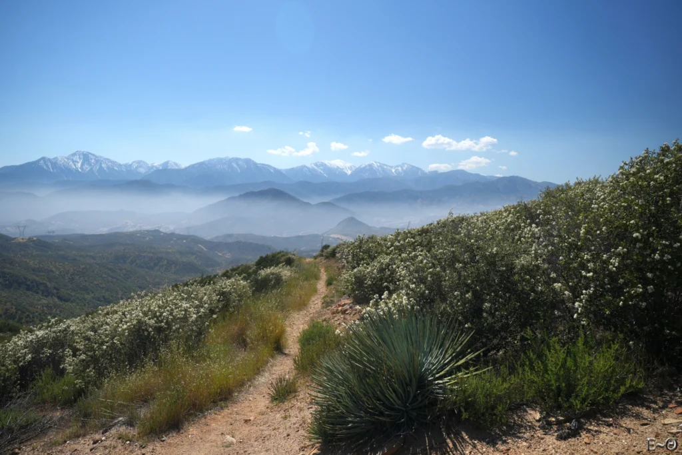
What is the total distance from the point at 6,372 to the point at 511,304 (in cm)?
984

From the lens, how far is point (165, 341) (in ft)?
26.0

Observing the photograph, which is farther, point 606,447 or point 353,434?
point 353,434

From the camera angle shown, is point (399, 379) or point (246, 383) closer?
point (399, 379)

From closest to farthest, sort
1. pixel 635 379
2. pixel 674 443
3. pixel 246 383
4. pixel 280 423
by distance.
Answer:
pixel 674 443 < pixel 635 379 < pixel 280 423 < pixel 246 383

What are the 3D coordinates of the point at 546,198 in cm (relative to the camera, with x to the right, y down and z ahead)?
(606, -84, 1020)

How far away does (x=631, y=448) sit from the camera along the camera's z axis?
298 cm

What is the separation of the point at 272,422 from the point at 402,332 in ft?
9.07

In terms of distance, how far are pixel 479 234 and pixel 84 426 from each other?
742cm

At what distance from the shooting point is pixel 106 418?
18.5ft

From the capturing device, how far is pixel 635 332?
430cm

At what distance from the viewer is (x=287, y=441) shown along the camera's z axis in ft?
15.6

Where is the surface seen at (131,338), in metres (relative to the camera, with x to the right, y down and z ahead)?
(-4.65, 2.46, 7.68)

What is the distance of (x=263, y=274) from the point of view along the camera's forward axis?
17766 mm

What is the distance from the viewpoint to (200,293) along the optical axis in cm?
1123

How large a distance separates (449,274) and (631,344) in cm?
249

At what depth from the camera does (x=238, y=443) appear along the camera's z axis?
499 cm

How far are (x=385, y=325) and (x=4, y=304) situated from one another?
79996mm

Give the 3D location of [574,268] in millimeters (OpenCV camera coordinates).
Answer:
(3462, 612, 5129)

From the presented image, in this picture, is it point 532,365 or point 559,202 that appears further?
point 559,202

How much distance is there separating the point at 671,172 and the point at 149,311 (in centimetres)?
1026

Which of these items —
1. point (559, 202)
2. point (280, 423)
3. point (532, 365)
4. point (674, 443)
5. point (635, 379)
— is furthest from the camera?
point (559, 202)

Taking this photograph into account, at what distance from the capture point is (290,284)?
51.6 feet
